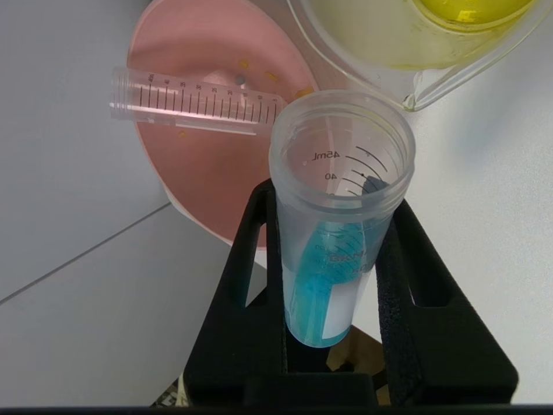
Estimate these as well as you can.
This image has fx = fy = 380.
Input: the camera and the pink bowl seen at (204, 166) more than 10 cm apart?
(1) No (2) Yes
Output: 2
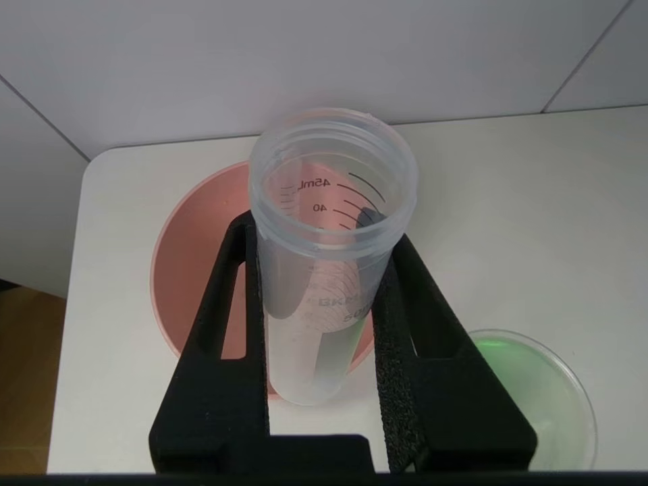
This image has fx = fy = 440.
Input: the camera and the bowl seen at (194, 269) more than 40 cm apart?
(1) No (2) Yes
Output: 1
